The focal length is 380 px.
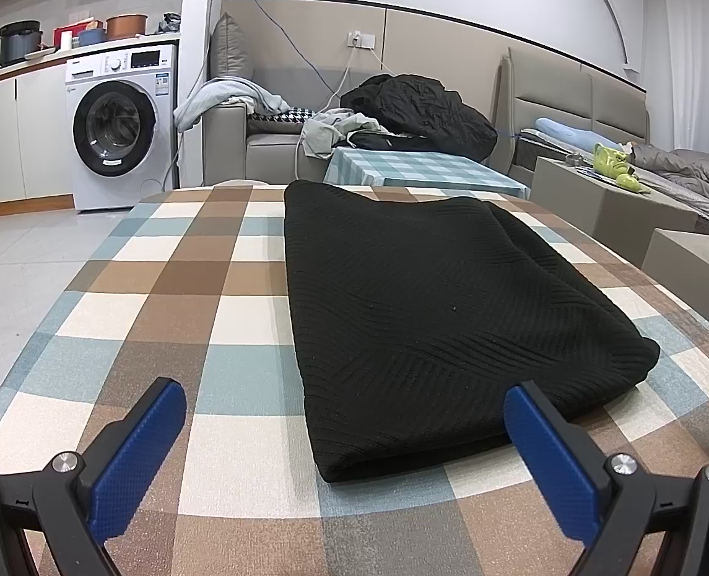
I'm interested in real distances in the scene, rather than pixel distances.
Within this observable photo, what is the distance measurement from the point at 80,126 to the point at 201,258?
191.9cm

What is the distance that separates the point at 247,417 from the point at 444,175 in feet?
4.168

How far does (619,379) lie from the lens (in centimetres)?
21.3

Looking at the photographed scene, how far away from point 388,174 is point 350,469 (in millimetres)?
1174

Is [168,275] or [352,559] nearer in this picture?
[352,559]

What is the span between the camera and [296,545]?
0.133 metres

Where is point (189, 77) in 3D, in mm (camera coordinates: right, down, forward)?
(-839, -1074, 1606)

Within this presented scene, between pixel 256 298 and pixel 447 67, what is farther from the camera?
pixel 447 67

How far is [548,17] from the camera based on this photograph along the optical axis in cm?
228.5

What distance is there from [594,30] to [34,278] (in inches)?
174.49

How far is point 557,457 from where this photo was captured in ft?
0.255

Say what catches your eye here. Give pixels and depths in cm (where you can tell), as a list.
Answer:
- black knit garment (434, 321): 27.3 cm
- washing machine (122, 129): 161.7 cm
- checked tablecloth (205, 290): 29.9 cm
- small checked table (417, 169)

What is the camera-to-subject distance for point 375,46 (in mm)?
2223

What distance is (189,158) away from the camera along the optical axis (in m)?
1.767

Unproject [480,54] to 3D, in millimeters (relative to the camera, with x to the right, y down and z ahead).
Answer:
(982, -1755, 2391)

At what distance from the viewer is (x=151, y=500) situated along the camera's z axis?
137 millimetres

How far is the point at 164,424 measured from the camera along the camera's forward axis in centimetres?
9.4

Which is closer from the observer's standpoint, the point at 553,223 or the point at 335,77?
the point at 553,223
